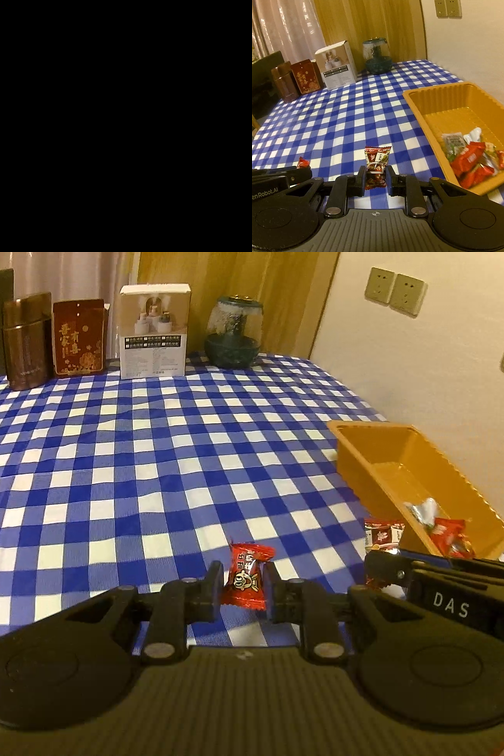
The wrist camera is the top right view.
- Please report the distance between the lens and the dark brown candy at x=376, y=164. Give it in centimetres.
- Approx. 14.2 centimetres
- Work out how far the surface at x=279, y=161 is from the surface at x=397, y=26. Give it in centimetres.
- Approx. 75.8 centimetres
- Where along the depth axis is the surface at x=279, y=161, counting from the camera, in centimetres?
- Approx. 32.7 centimetres
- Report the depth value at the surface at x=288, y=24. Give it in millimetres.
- Approx. 1040 millimetres
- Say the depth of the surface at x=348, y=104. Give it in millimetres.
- Approx. 485 millimetres
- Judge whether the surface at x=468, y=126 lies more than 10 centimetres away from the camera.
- Yes
